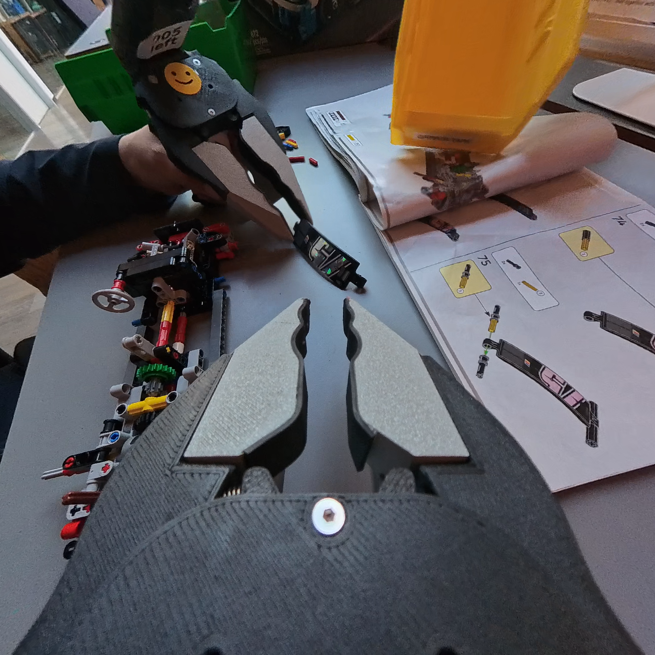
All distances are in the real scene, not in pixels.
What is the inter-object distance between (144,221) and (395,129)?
0.29 metres

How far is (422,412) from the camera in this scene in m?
0.07

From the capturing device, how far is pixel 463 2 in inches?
7.44

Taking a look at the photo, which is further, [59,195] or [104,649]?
[59,195]

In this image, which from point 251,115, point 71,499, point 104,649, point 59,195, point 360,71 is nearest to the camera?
point 104,649

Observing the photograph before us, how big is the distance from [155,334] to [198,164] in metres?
0.14

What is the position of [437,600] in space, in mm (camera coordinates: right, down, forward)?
(16, 40, 41)

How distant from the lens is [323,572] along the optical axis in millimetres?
43

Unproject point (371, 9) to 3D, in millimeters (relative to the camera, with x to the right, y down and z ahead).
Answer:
(82, -596, 515)

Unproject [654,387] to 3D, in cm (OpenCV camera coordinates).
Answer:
(17.5, 3.2, 14.7)

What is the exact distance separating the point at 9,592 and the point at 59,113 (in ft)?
18.26

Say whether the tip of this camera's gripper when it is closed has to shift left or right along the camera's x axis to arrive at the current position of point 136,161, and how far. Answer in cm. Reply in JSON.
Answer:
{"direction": "left", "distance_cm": 18.5}

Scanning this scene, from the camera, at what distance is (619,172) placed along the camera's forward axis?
0.24 metres

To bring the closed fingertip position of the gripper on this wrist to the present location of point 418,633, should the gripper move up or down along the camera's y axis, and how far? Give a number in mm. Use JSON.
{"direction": "down", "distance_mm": 56}

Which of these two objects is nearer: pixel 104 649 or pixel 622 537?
pixel 104 649

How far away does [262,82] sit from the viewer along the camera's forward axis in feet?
1.74

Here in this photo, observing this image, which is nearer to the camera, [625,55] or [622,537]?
[622,537]

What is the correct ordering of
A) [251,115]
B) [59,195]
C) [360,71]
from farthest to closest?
[360,71]
[59,195]
[251,115]

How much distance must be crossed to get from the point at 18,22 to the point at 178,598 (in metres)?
7.11

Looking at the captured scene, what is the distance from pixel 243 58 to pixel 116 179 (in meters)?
0.34

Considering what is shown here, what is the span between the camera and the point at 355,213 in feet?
0.89

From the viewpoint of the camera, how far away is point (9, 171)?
0.28 metres

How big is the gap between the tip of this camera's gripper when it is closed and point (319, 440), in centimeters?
8.2

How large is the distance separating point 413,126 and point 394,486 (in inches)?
10.59

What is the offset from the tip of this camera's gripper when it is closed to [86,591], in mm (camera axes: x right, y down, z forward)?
(-38, 56, -109)

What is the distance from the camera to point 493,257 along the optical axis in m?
0.21

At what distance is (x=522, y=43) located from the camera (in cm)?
19.1
